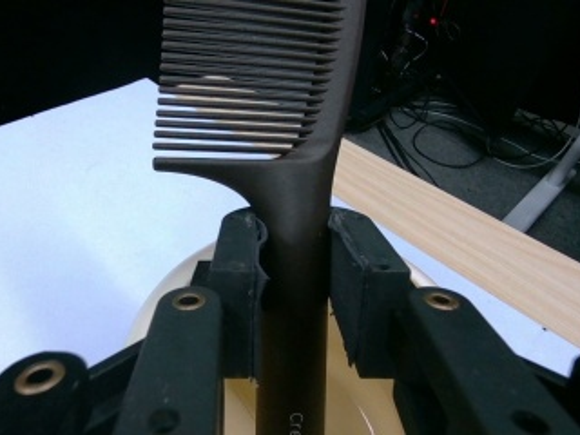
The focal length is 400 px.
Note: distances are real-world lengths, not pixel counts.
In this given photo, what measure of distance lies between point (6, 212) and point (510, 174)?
153.1cm

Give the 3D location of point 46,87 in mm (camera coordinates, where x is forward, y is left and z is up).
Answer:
(546, 355, 189)

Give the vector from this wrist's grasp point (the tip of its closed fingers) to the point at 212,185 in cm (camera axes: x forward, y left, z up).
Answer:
(17.9, 5.8, 3.0)

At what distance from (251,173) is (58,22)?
59.6cm

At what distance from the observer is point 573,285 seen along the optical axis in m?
0.282

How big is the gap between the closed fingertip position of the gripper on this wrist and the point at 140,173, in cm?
21.8

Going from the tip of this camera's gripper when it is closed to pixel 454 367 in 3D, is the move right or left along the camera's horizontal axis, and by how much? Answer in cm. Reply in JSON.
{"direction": "right", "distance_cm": 2.2}

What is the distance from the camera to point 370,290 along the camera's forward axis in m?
0.073

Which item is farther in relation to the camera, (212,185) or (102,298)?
(212,185)

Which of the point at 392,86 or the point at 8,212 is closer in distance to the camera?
the point at 8,212

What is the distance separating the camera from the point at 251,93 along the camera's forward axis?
86mm

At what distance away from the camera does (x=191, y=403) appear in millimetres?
47

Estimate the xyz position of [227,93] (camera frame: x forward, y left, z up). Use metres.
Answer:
(0.085, 0.014, 0.027)

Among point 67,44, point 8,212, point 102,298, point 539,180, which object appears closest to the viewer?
point 102,298

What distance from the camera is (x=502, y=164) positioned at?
147.9cm

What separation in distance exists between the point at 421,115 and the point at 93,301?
1682mm

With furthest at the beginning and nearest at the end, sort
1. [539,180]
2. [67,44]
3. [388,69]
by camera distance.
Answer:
[388,69], [539,180], [67,44]

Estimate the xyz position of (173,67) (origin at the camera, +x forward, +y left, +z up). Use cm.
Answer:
(8.3, 2.5, 3.2)

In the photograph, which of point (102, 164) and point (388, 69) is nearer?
point (102, 164)

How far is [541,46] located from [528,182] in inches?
17.51

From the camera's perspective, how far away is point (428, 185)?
349mm

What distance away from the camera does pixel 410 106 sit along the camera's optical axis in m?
1.729

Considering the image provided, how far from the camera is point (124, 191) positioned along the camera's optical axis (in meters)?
0.278

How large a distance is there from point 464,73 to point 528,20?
1.031 ft

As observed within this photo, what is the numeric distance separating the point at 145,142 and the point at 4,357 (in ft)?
0.638

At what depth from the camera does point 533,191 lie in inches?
52.46

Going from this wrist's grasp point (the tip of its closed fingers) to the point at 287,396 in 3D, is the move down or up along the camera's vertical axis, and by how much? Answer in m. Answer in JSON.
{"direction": "down", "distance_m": 0.033}
